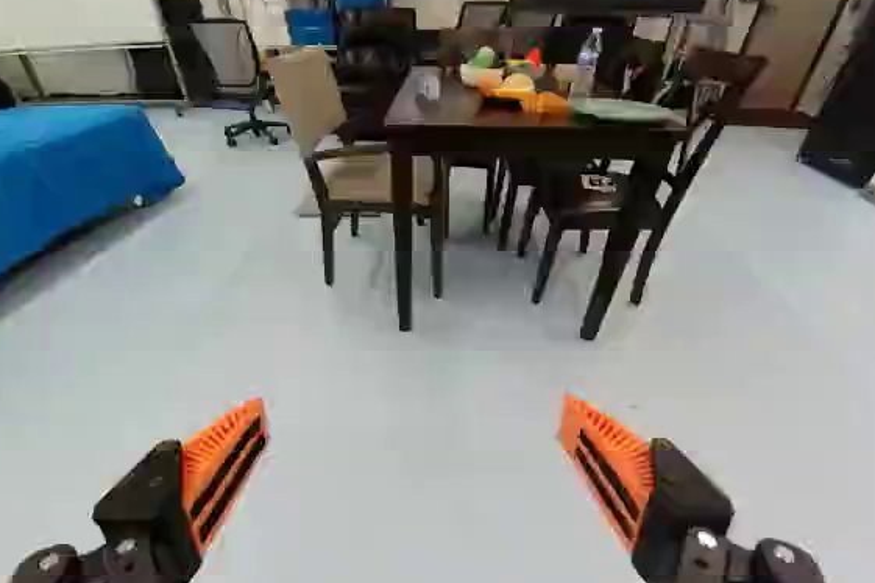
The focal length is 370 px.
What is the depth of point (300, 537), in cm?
88.2
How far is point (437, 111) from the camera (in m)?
1.01
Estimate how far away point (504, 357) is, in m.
1.31
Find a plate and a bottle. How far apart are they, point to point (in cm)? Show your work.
Plate: at (612, 109), depth ≈ 97.6 cm
Bottle: at (591, 50), depth ≈ 103.6 cm
Offset in the image plane ≈ 20.8 cm
Depth offset = 103.6 - 97.6 = 6.0 cm
Straight-line distance = √(offset in the image plane² + depth offset²) = √(20.8² + 6.0²) = 21.6 cm
